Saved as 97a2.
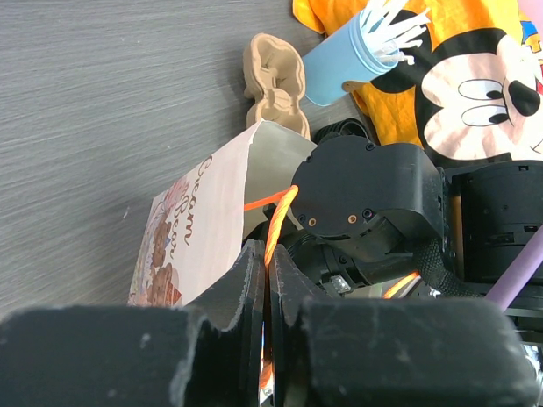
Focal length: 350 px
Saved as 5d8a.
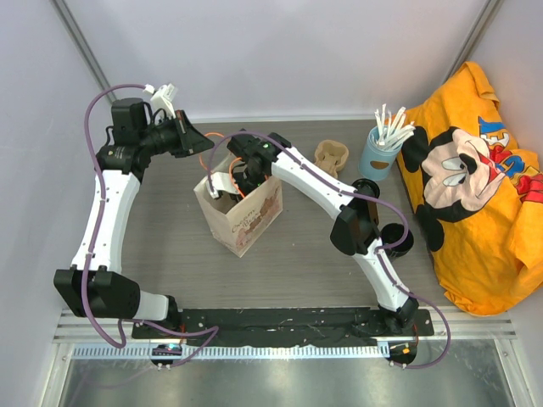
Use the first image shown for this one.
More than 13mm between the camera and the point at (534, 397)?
yes
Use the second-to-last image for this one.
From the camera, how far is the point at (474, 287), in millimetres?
183mm
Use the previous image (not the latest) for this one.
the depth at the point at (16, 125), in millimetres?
377mm
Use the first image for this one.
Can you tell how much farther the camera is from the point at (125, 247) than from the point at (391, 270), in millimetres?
199mm
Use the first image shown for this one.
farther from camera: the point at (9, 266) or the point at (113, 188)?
the point at (113, 188)
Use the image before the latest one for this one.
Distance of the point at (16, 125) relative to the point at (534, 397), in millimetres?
474mm
